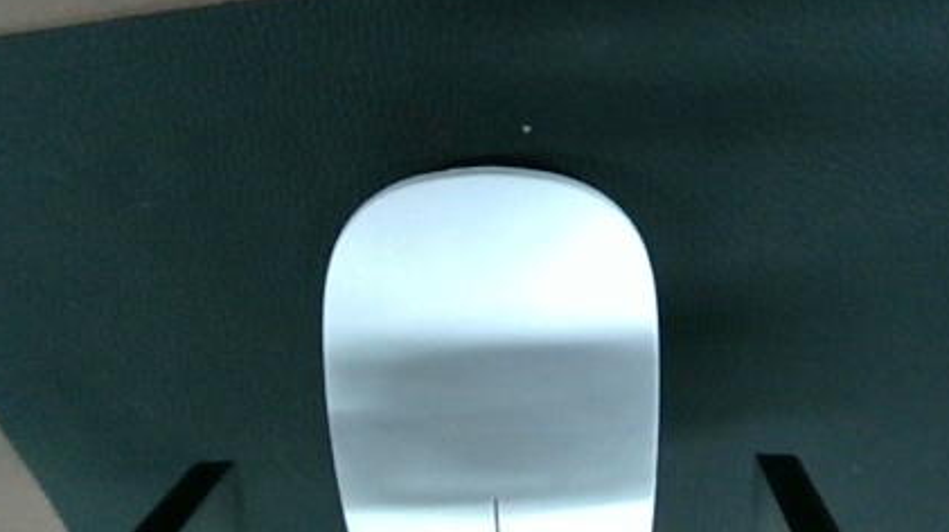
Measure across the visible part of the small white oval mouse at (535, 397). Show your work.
Real size ≈ 5.9 cm
Edge pixels: (327, 397), (657, 397)
Size in pixels = 657 - 327 = 330 px
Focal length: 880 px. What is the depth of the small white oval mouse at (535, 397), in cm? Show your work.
Depth = focal length × real size / size in pixels = 880 × 5.9 / 330 = 15.7 cm
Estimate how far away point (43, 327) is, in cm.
17.1
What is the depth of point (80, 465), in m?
0.186
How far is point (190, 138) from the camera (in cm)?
15.3
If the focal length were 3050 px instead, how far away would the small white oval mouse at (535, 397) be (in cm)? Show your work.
Depth = focal length × real size / size in pixels = 3050 × 5.9 / 330 = 54.5 cm
